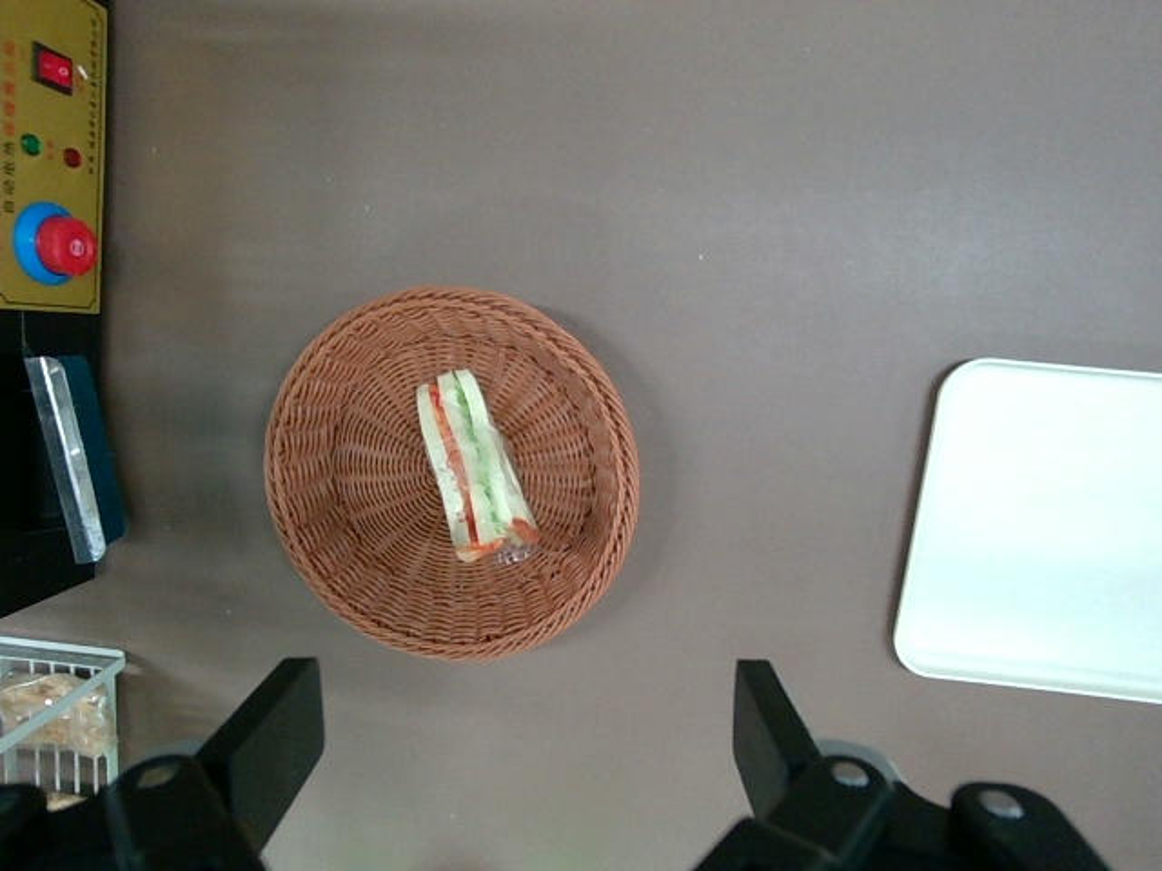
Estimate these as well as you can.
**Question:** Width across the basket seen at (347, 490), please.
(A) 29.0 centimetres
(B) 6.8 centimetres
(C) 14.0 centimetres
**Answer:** A

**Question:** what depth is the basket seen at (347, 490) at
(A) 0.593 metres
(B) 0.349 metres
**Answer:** A

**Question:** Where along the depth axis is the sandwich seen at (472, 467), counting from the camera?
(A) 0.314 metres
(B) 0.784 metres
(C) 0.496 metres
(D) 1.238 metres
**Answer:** C

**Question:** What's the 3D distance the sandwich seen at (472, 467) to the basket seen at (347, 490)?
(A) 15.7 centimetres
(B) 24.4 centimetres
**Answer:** A

